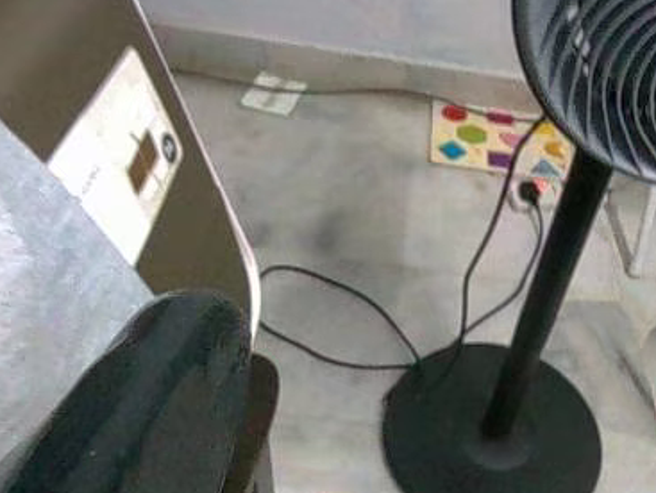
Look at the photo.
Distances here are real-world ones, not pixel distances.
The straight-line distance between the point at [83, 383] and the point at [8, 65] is 19 cm.
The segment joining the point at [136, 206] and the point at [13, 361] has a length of 14 cm.
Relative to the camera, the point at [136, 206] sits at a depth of 29 cm.
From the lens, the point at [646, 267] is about 118 cm away.
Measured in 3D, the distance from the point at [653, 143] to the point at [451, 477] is 56 cm.
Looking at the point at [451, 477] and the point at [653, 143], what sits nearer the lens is the point at [653, 143].
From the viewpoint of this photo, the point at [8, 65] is 24 cm away.
